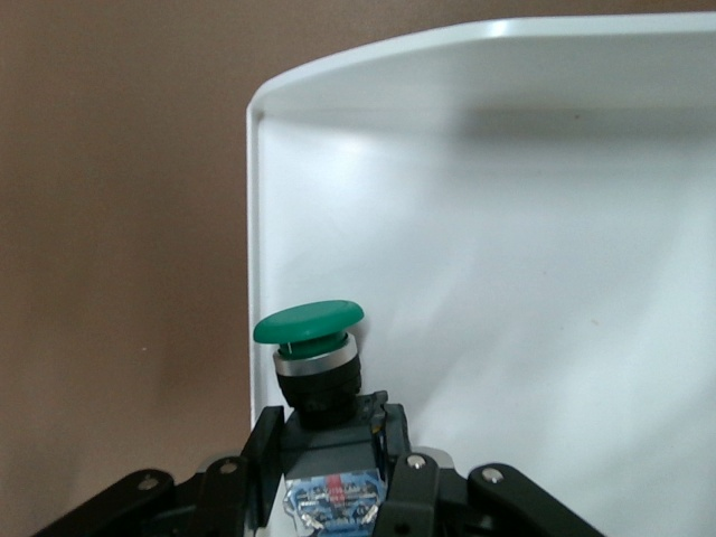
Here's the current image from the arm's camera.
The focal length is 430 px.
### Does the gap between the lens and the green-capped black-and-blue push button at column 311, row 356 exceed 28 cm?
No

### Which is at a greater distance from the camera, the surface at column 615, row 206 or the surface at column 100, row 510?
The surface at column 615, row 206

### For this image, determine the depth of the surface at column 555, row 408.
18.9 cm

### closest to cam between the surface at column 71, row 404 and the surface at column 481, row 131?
The surface at column 481, row 131

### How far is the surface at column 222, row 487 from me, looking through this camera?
10.7 cm

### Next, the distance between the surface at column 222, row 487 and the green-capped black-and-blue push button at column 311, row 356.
4.7 cm

